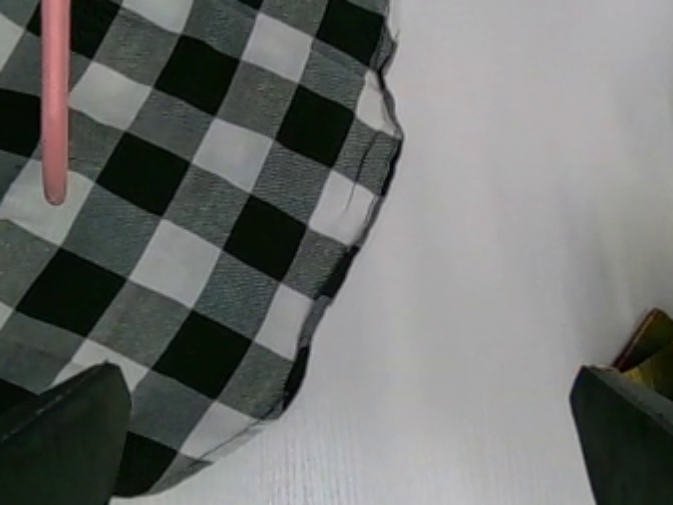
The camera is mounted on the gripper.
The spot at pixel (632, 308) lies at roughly 52.8 centimeters from the camera.
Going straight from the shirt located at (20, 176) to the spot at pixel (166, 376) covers 13.4 centimeters.
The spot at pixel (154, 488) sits 42.1 centimeters from the camera.
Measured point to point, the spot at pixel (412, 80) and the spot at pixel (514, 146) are 8.3 centimeters apart.
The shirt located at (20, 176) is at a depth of 42.6 centimeters.
